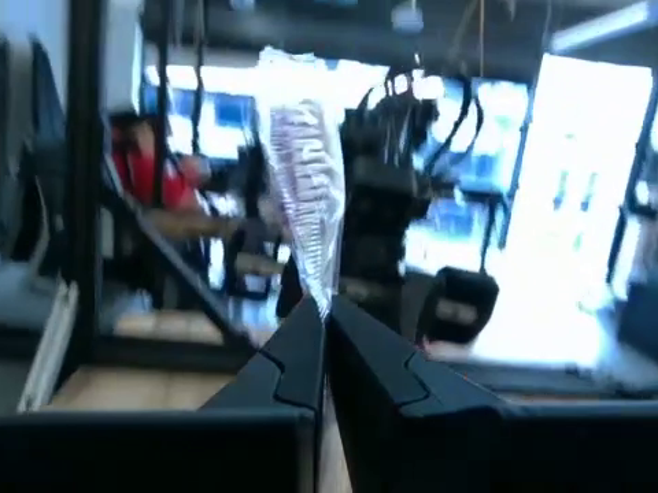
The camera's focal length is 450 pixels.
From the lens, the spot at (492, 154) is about 4.5 m away.
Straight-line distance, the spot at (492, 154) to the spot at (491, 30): 1.1 m.
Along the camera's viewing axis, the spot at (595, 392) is 0.6 m out.
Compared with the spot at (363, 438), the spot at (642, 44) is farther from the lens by 3.9 m.
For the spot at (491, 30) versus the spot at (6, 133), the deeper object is the spot at (491, 30).
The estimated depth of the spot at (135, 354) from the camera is 0.5 m.
